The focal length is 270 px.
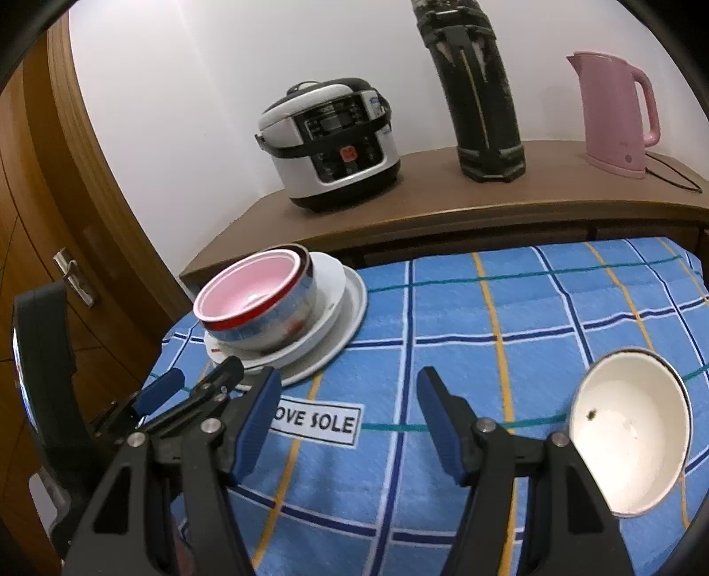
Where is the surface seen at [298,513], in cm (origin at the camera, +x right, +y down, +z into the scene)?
(-3.3, 14.9, 14.8)

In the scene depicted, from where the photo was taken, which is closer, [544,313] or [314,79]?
[544,313]

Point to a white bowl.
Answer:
(629, 430)

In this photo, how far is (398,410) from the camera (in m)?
0.190

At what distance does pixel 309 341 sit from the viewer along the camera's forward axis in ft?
0.761

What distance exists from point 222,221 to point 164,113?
1.087 ft

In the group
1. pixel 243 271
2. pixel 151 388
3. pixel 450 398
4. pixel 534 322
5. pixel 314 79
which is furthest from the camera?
pixel 314 79

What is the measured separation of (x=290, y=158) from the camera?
1.157 ft

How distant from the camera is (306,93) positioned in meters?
0.294

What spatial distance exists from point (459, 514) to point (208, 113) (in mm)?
887

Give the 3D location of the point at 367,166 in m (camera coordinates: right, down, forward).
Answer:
(0.031, -0.203, 0.369)

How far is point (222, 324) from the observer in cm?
21.1

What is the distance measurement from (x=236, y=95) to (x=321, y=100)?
18.97 inches

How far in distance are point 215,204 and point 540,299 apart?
2.228 feet

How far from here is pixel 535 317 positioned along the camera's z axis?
0.200 metres

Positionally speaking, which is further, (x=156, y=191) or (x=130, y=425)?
(x=156, y=191)

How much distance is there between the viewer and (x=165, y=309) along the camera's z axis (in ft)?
1.460

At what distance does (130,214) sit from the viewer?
1.203 feet
